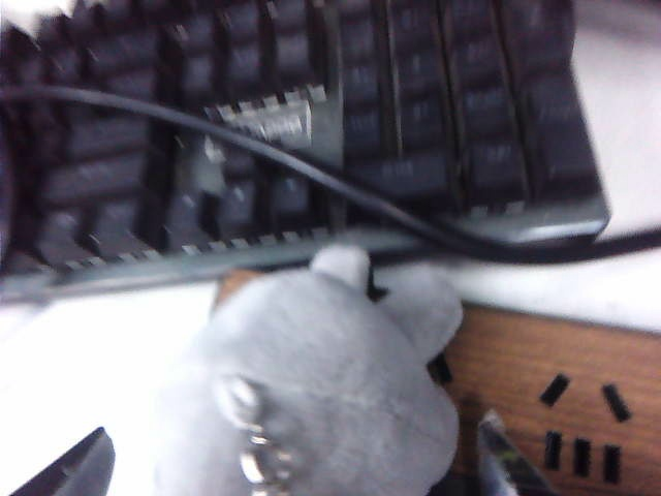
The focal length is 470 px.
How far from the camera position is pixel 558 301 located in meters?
0.157

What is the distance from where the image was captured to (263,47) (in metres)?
0.175

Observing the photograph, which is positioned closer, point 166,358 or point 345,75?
point 345,75

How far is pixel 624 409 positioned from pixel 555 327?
0.96 inches

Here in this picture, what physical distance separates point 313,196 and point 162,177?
2.44 inches

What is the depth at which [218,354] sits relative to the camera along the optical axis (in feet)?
0.278

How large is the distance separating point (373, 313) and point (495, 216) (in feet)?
0.210

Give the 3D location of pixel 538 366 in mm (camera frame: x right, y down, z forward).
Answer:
(52, 31, 122)

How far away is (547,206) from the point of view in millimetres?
136

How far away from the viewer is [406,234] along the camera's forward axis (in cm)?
14.5

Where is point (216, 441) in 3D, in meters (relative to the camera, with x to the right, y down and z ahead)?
(-0.020, 0.032, 0.077)

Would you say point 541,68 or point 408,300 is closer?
point 408,300

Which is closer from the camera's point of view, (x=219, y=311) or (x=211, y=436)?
(x=211, y=436)

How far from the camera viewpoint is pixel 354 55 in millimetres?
162

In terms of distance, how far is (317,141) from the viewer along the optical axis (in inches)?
6.69

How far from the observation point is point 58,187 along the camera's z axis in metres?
0.178

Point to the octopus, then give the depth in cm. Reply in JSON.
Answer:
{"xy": [321, 414], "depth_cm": 7.8}

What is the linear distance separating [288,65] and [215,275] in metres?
0.079
